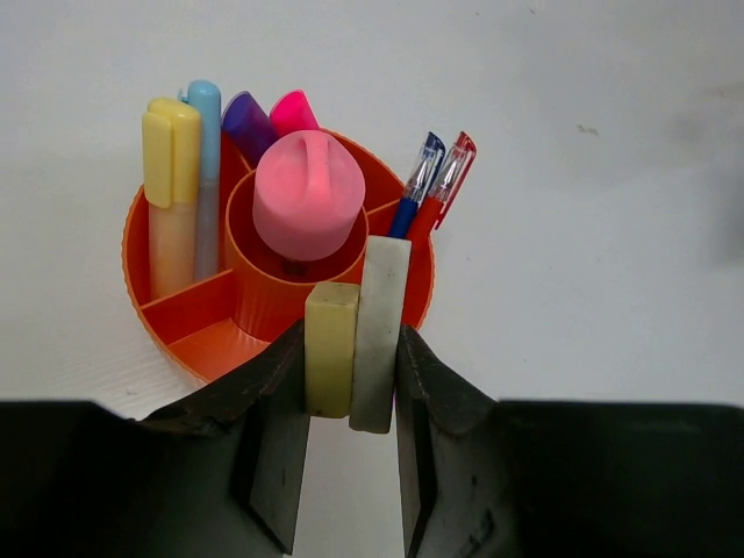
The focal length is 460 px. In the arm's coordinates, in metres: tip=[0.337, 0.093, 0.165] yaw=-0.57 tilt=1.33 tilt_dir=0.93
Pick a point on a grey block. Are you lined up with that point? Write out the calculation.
Grey block: at (381, 331)
Spot straight below the gripper: (353, 334)
Error right in the picture ≈ 0.003 m
Error up in the picture ≈ -0.006 m
Picture right, in the arm's axes = (cos(yaw), sin(yaw)) = (cos(-0.57), sin(-0.57)) = (0.842, -0.540)
Picture up, in the arm's axes = (-sin(yaw), cos(yaw)) = (0.540, 0.842)
Move = error right × picture right + error up × picture up = 0.003 × (0.842, -0.540) + (-0.006) × (0.540, 0.842) = (-0.001, -0.007) m
New position = tip + move = (0.337, 0.093) + (-0.001, -0.007) = (0.336, 0.086) m
Length of the move = √((-0.001)² + (-0.007)²) = 0.007 m
Lined up (within 0.02 m)? 0.007 < 0.02, so yes
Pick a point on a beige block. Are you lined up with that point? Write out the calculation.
Beige block: at (331, 349)
Spot straight below the gripper: (353, 334)
Error right in the picture ≈ -0.010 m
Error up in the picture ≈ -0.011 m
Picture right, in the arm's axes = (cos(yaw), sin(yaw)) = (cos(-0.57), sin(-0.57)) = (0.842, -0.540)
Picture up, in the arm's axes = (-sin(yaw), cos(yaw)) = (0.540, 0.842)
Move = error right × picture right + error up × picture up = -0.010 × (0.842, -0.540) + (-0.011) × (0.540, 0.842) = (-0.014, -0.004) m
New position = tip + move = (0.337, 0.093) + (-0.014, -0.004) = (0.323, 0.089) m
Length of the move = √((-0.014)² + (-0.004)²) = 0.015 m
Lined up (within 0.02 m)? 0.015 < 0.02, so yes
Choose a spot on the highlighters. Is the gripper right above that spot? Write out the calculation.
Highlighters: at (307, 192)
Spot straight below the gripper: (353, 334)
Error right in the picture ≈ -0.020 m
Error up in the picture ≈ 0.049 m
Picture right, in the arm's axes = (cos(yaw), sin(yaw)) = (cos(-0.57), sin(-0.57)) = (0.842, -0.540)
Picture up, in the arm's axes = (-sin(yaw), cos(yaw)) = (0.540, 0.842)
Move = error right × picture right + error up × picture up = -0.020 × (0.842, -0.540) + 0.049 × (0.540, 0.842) = (0.010, 0.052) m
New position = tip + move = (0.337, 0.093) + (0.010, 0.052) = (0.347, 0.145) m
Length of the move = √(0.010² + 0.052²) = 0.053 m
Lined up (within 0.02 m)? 0.053 ≥ 0.02, so no
